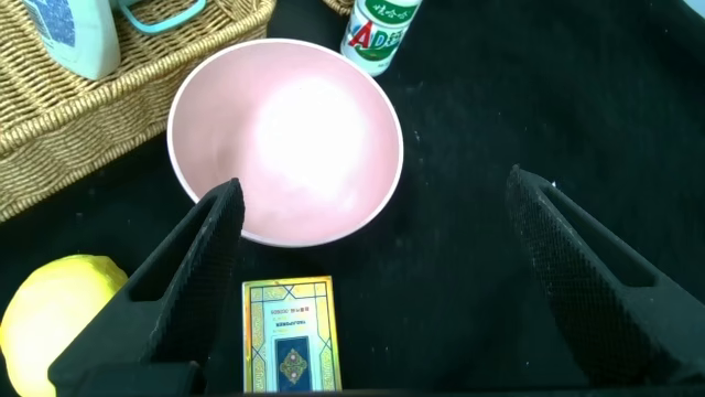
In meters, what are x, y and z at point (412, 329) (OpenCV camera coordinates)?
(0.050, 0.099, 0.266)

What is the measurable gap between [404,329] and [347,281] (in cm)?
5.5

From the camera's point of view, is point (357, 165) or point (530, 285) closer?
point (357, 165)

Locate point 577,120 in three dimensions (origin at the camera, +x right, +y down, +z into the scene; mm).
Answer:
(262, -86, 398)

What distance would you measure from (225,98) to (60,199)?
0.133 m

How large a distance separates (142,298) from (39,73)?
0.945 ft

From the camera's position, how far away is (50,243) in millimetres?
232

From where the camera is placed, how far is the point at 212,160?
25.3cm

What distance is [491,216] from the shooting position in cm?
32.3

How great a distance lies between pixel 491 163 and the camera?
34.6 centimetres

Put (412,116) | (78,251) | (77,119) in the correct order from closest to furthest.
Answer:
(77,119)
(78,251)
(412,116)

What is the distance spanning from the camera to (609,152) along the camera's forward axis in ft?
1.281

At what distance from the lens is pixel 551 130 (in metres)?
0.382

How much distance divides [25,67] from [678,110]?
68.4cm

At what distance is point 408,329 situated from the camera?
0.266m

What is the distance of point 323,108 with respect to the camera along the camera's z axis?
0.285 m

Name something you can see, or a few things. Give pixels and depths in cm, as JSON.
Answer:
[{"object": "gold-and-blue card box", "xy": [289, 338], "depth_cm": 23.1}, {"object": "pink bowl", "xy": [285, 139], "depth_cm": 28.9}]

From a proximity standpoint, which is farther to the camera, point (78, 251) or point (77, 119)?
point (78, 251)
